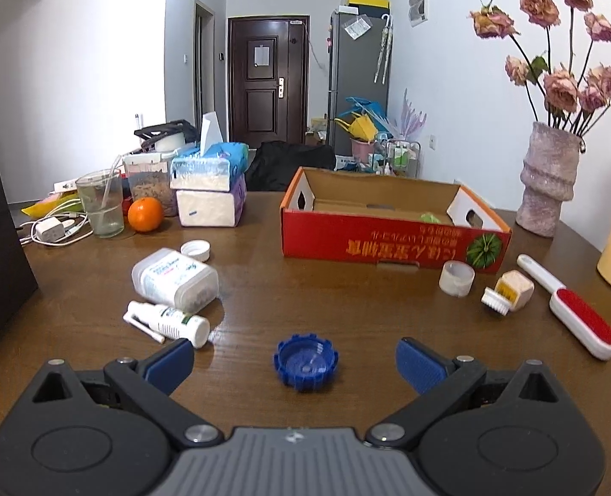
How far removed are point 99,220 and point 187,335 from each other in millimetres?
333

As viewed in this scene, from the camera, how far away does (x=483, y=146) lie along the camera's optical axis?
4.030ft

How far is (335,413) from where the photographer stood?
226 millimetres

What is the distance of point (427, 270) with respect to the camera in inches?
16.43

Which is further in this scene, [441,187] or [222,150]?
[441,187]

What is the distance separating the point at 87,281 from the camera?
361 mm

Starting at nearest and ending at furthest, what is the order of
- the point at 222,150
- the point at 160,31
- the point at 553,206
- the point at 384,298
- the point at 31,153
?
1. the point at 384,298
2. the point at 222,150
3. the point at 553,206
4. the point at 160,31
5. the point at 31,153

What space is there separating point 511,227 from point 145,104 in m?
2.765

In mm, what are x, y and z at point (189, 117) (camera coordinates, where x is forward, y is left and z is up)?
(3023, 1208, 1393)

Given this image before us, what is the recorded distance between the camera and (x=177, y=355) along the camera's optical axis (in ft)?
0.374

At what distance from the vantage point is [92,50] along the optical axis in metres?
1.983

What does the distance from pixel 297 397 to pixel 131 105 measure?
289.1 cm

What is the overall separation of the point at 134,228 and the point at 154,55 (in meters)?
2.464

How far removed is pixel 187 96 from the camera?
9.381ft

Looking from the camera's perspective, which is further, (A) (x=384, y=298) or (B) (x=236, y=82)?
(B) (x=236, y=82)

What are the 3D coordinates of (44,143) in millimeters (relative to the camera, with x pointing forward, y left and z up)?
(2363, 2702, 1138)

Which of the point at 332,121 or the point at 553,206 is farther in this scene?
the point at 332,121

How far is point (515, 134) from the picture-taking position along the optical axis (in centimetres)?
97.8

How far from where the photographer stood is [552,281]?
364mm

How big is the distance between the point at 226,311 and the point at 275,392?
0.391 ft

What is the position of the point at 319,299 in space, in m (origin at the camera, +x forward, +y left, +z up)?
(0.356, -0.016, -0.058)

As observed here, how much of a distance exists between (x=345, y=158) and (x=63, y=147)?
285.3 centimetres

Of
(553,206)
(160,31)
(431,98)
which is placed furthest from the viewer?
(160,31)
